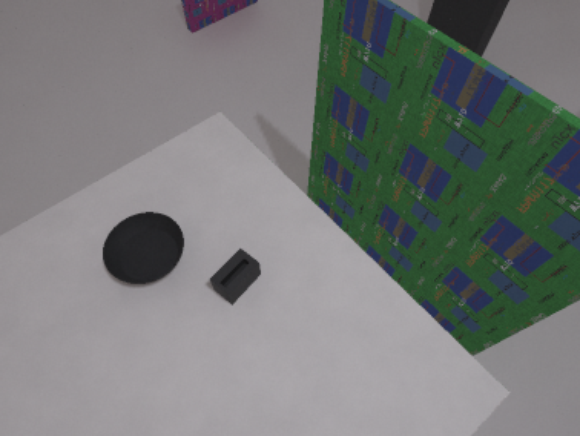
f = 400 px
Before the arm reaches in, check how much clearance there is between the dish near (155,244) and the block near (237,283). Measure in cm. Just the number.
6.8
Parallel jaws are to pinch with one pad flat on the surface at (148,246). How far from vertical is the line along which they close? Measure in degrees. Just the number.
0
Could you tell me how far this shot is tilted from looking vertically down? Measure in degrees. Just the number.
32
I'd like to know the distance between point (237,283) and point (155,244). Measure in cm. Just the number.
18.5
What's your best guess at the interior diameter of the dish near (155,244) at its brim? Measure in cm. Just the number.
13.4
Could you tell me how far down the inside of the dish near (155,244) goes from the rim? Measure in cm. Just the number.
3.1
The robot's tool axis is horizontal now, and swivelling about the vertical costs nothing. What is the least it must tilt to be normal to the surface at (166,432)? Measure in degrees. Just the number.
90
